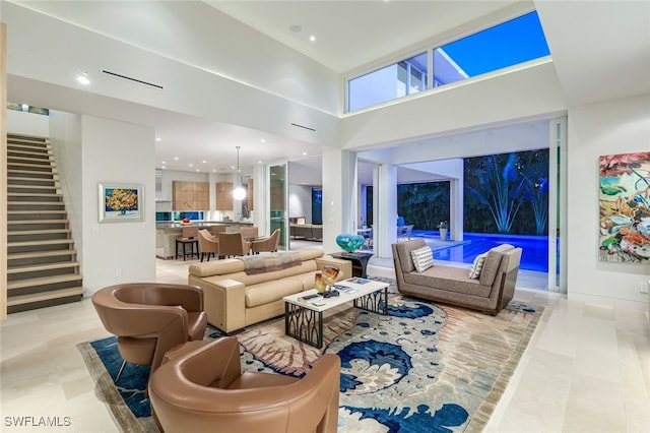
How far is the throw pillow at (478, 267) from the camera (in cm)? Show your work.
Edge pixels: (483, 252), (473, 279)
Actual span ~ 39.3 cm
Span in pixels = sqrt((483 - 473)**2 + (279 - 252)**2) = 29 px
Focal length ~ 310 px
Depth = focal length * actual span / span in pixels = 310 * 39.3 / 29 = 420.1 cm
